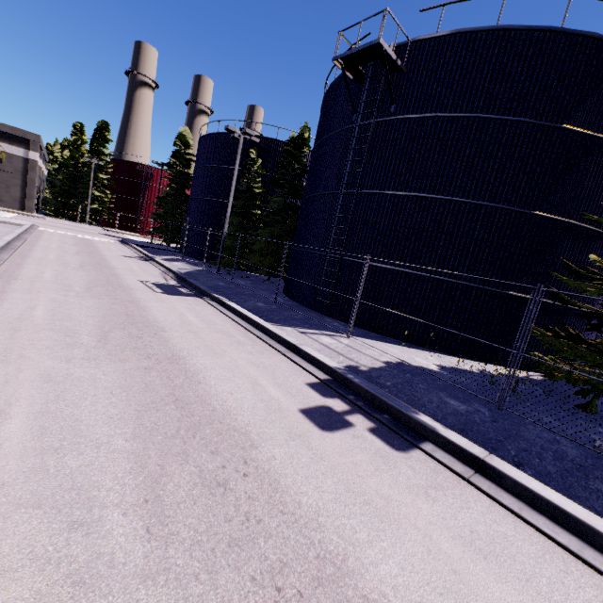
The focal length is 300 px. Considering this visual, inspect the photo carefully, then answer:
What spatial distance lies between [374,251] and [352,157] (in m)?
4.76

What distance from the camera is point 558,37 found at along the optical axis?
1062 cm

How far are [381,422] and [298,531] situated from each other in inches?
120

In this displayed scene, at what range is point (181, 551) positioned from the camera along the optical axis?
2.65 meters

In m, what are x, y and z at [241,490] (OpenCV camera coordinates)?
(-0.68, 2.16, 3.45)

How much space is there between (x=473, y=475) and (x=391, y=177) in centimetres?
1161

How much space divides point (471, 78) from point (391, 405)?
12.7m

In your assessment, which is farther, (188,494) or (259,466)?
(259,466)

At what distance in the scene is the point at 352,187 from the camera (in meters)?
14.2

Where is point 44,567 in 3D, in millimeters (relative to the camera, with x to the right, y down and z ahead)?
(-1971, 2043, 2314)

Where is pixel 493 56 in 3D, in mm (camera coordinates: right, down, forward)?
(7075, -9056, 11125)

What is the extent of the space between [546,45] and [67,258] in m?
22.5

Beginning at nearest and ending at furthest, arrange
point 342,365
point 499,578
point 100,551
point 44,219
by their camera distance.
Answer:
point 100,551, point 499,578, point 342,365, point 44,219

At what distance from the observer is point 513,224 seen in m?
11.5

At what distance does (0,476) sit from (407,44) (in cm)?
1742

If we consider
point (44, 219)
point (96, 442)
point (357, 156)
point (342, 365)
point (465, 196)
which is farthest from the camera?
point (44, 219)

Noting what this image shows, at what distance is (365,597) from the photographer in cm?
261

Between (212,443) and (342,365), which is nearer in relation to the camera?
(212,443)

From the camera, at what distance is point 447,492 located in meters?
4.18

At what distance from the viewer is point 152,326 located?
8.23 meters

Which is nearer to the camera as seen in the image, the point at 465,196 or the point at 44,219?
the point at 465,196

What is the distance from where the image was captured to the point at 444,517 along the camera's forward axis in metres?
3.71

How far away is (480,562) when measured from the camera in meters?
3.20
